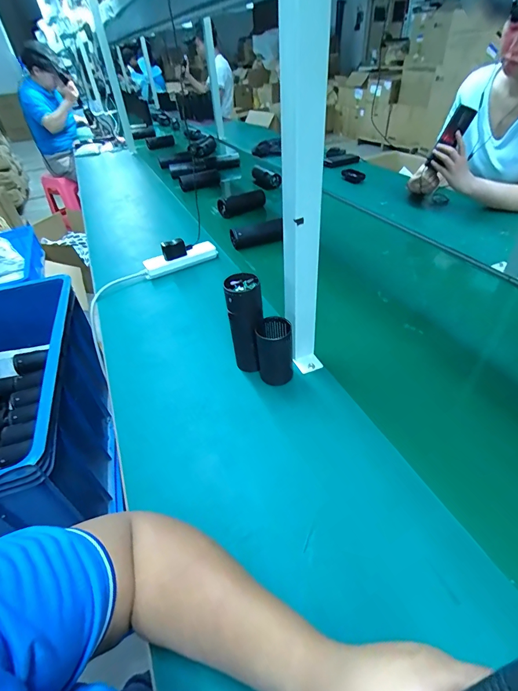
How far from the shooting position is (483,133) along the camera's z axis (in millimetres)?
1030

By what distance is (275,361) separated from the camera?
1.796ft

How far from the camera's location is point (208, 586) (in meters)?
0.275

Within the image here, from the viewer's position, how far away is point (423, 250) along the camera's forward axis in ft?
3.775

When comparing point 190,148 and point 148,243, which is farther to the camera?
point 190,148

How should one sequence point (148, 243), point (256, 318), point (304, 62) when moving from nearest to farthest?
point (304, 62)
point (256, 318)
point (148, 243)

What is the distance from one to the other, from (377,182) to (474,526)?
45.37 inches

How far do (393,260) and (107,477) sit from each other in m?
1.075

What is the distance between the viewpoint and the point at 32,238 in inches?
65.89

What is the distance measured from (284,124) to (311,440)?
0.388 metres

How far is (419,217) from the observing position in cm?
106.2

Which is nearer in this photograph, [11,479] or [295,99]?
[295,99]

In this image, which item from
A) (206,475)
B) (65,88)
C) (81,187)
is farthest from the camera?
(65,88)

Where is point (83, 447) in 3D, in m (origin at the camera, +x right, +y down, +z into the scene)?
(-0.356, 0.206, 0.700)

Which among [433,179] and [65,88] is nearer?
[433,179]

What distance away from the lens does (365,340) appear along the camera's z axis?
0.820 metres

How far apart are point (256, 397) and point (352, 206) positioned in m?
0.775

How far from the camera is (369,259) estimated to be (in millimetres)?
1187

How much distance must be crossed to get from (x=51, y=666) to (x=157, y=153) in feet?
7.706

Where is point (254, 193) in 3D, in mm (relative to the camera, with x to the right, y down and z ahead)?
(-15, -524, 1197)

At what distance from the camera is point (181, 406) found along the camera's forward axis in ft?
1.816

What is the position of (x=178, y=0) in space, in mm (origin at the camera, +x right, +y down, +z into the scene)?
(-385, -1653, 1657)

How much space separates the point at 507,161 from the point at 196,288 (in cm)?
98.2
